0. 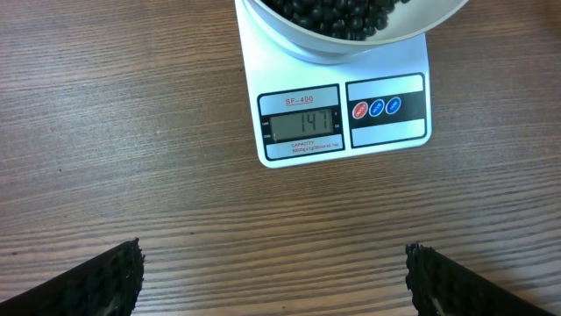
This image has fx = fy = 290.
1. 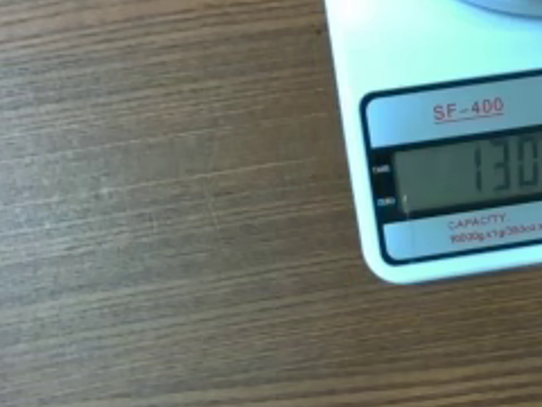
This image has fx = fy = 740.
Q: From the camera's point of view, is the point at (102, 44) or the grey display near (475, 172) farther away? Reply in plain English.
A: That would be the point at (102, 44).
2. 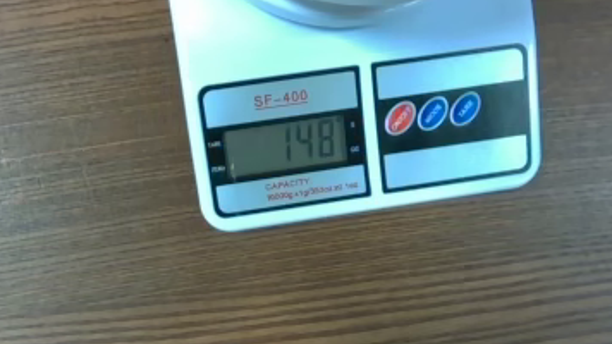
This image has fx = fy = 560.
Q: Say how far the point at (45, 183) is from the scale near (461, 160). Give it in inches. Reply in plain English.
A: Roughly 7.3in.
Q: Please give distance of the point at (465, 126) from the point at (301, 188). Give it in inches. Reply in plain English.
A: They're about 3.0in apart.
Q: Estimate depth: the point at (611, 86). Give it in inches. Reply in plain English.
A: About 11.2in.
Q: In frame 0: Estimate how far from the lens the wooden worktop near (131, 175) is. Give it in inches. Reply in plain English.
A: It's roughly 9.9in from the lens.
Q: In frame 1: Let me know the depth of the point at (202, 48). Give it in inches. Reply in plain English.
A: 10.4in.
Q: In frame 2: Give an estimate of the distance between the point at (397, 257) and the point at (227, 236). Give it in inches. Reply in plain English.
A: Straight line: 3.2in.
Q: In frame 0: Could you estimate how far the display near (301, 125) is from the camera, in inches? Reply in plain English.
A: Its depth is about 9.3in.
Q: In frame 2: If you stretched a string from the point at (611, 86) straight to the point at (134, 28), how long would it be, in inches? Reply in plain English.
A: ~8.9in
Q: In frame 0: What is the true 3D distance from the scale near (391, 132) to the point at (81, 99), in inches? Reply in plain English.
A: Looks like 10.6in.
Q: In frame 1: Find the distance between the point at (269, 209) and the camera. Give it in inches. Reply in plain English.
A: The camera is 10.2in from the point at (269, 209).
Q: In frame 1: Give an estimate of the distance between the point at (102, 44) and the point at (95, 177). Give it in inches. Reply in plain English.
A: I get 1.8in.
